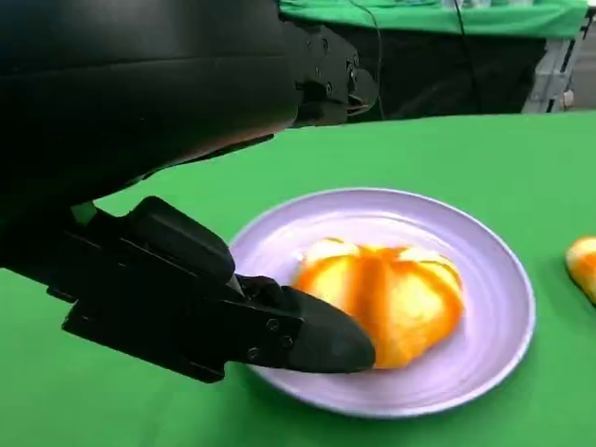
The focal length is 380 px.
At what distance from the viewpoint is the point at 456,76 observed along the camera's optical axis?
897 mm

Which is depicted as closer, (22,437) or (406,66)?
(22,437)

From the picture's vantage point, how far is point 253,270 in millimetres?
268

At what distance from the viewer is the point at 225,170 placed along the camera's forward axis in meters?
0.42

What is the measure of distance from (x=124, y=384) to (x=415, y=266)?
17.9 cm

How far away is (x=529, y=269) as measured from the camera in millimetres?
267

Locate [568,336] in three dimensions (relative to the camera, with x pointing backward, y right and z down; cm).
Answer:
(-21.8, 16.2, 6.8)

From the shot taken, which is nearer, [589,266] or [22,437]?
[22,437]

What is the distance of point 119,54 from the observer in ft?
0.19

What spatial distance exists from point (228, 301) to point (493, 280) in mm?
206

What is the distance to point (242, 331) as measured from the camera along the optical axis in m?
0.11

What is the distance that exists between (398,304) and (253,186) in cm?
23.0

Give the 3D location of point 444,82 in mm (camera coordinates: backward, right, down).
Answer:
(-904, 358, -347)

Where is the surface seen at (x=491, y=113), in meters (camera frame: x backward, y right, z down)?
(-0.953, 0.499, -0.286)

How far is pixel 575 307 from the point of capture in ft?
0.77

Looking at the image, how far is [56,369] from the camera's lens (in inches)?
8.77

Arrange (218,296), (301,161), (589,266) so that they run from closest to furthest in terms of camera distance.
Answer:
(218,296), (589,266), (301,161)

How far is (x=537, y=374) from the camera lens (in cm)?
20.0

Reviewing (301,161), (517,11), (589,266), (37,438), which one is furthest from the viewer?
(517,11)

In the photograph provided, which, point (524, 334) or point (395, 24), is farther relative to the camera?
point (395, 24)

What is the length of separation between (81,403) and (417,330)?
7.34 inches

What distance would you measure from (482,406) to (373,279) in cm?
8.5
